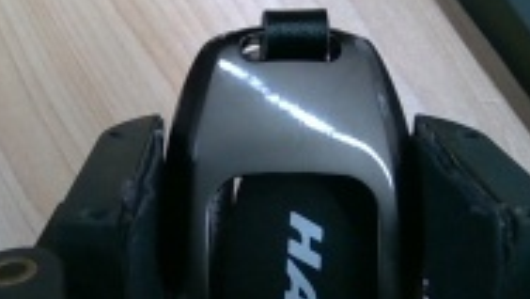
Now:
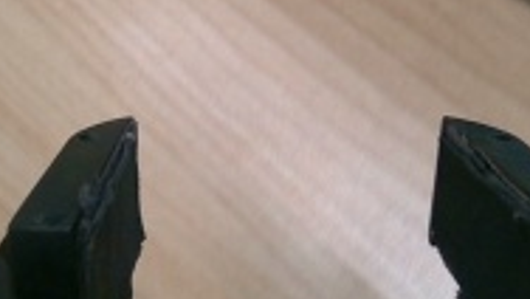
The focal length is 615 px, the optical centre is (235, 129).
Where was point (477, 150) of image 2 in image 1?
on the gripper
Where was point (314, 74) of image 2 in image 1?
out of view
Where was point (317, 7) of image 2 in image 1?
hidden
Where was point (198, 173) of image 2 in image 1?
out of view
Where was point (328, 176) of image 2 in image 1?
out of view
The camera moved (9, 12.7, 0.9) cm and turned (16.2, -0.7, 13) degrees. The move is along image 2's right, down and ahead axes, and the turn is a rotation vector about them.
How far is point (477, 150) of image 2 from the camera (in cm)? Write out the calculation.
Same point in image 1: it moves with the camera, so can't triangulate
Estimated depth ~ 8.9 cm
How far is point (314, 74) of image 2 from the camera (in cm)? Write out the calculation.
Same point in image 1: out of view, so can't triangulate
Estimated depth ~ 18.0 cm
